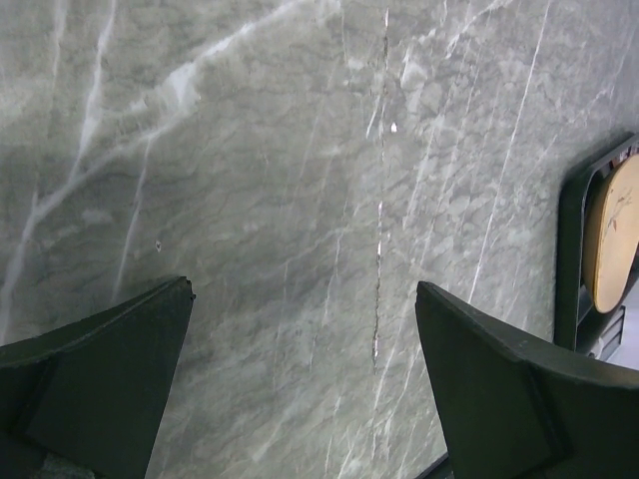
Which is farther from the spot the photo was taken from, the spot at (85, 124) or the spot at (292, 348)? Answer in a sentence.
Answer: When the spot at (85, 124) and the spot at (292, 348) are compared by camera distance, the farther is the spot at (292, 348).
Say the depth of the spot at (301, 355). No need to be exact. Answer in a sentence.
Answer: From the lens, the spot at (301, 355) is about 20 centimeters away.
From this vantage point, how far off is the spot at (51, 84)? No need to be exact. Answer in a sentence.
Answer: The spot at (51, 84) has a depth from the camera of 12 centimeters.
